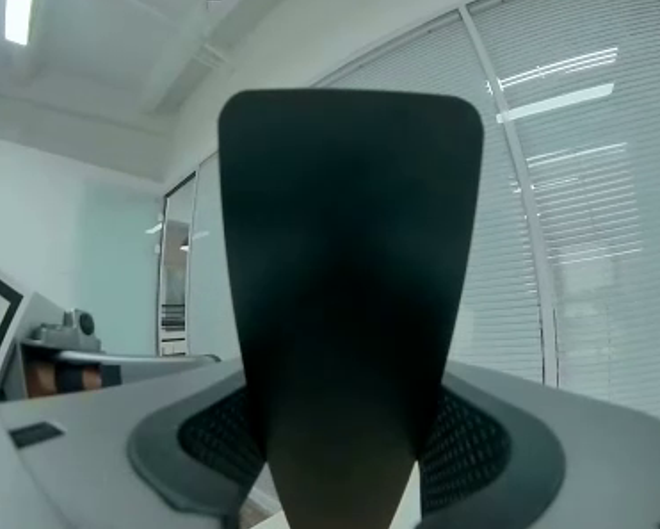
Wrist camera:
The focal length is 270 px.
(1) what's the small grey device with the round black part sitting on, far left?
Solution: a shelf-like ledge
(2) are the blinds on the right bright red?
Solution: No, the blinds on the right are pale grey-white.
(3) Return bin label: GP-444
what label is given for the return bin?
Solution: GP-444
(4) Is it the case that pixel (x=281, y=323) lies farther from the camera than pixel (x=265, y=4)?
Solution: no
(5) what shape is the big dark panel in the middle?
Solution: It's a tall panel with rounded top corners that narrows toward the bottom.
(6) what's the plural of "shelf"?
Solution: shelves
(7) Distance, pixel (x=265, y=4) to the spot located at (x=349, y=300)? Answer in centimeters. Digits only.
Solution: 269.7
